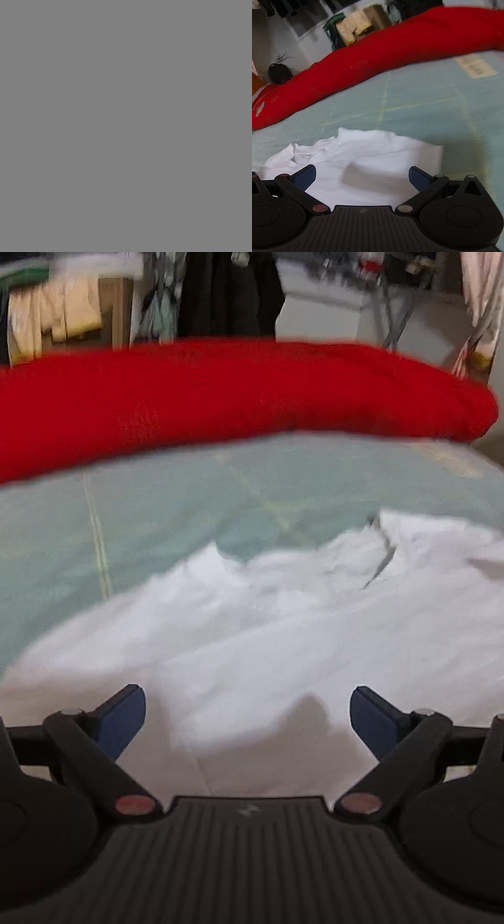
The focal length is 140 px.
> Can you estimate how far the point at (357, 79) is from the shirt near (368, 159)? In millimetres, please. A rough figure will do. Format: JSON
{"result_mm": 311}
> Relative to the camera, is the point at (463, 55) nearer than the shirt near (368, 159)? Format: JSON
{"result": false}
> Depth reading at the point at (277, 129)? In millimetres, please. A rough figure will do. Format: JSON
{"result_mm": 548}
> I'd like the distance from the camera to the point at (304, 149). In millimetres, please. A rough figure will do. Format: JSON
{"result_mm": 295}
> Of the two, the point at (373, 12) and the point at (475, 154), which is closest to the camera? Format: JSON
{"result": "point at (475, 154)"}
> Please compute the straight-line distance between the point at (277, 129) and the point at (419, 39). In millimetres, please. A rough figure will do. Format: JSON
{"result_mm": 664}
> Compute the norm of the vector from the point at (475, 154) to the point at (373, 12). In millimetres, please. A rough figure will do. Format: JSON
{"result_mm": 1589}
